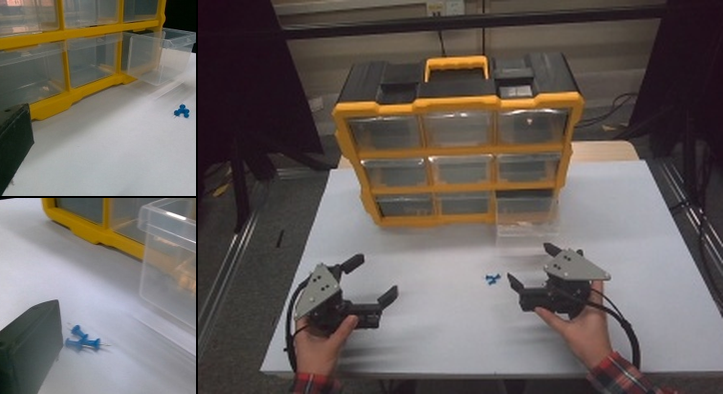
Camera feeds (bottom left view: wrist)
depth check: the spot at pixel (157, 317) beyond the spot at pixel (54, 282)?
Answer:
No
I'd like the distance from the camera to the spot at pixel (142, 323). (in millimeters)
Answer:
Roughly 189 mm
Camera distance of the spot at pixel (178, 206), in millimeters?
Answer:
Roughly 161 mm
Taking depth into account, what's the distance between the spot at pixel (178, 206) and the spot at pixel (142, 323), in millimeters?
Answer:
Roughly 107 mm
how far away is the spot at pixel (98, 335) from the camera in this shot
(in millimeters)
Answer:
Roughly 181 mm
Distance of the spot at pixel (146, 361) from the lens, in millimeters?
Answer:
Roughly 158 mm
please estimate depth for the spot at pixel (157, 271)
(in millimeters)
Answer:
Roughly 169 mm
